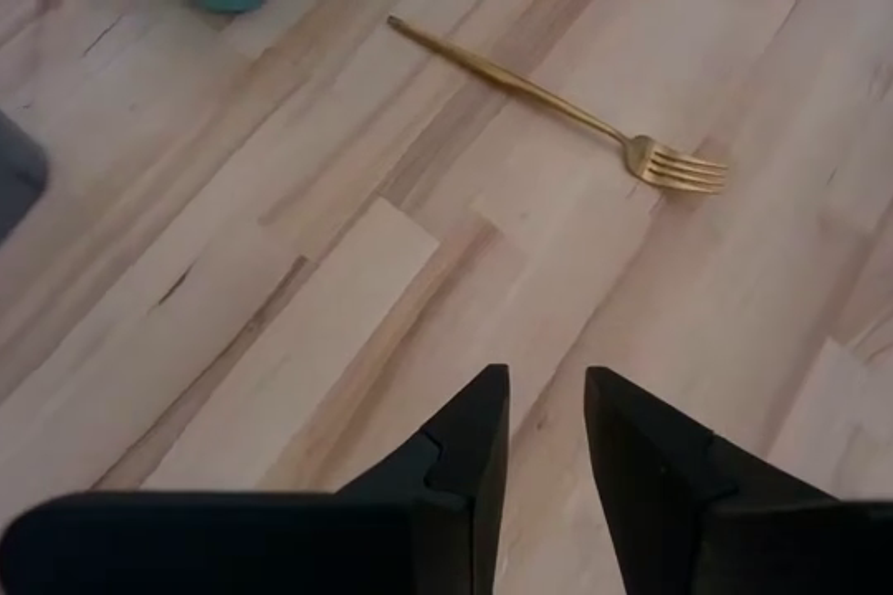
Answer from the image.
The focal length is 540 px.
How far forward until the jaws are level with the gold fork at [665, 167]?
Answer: Roughly 23.7 centimetres.
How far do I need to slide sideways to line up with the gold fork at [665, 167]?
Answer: Something like 8.6 centimetres right.
